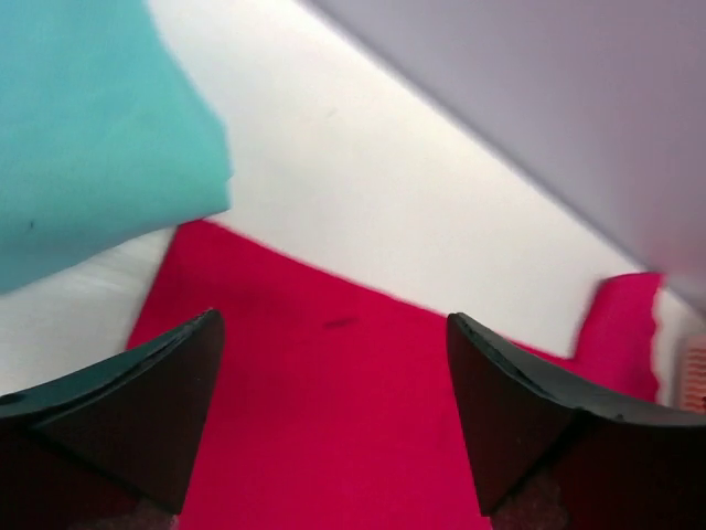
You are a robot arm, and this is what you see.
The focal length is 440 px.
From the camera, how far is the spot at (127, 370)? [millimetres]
91 millimetres

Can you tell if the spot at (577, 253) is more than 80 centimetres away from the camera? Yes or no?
no

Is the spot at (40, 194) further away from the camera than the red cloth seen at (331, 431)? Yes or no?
no

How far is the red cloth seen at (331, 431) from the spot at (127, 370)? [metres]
0.198 metres

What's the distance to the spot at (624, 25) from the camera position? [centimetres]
23.6 centimetres

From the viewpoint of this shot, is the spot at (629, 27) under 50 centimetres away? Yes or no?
yes

